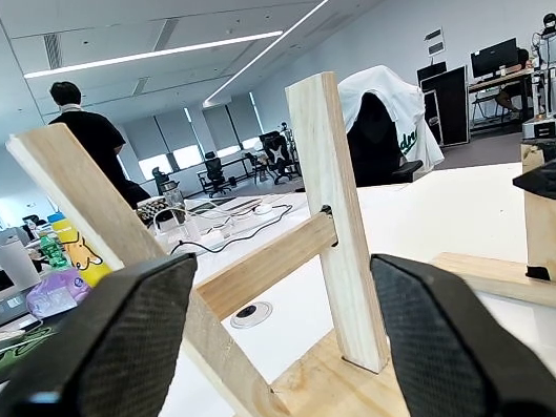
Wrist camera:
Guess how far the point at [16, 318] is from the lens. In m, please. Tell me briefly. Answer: Looking through the camera, the point at [16, 318] is about 0.767 m away.
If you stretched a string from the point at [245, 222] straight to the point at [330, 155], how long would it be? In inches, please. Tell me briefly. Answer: The Euclidean distance from the point at [245, 222] to the point at [330, 155] measures 31.2 in.
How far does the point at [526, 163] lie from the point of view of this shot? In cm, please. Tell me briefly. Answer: In camera coordinates, the point at [526, 163] has a depth of 24.4 cm.
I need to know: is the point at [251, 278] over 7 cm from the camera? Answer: Yes.
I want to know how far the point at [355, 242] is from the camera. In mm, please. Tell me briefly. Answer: The z-distance from the camera to the point at [355, 242] is 222 mm.
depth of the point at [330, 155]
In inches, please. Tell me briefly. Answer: The point at [330, 155] sits 8.7 in from the camera.
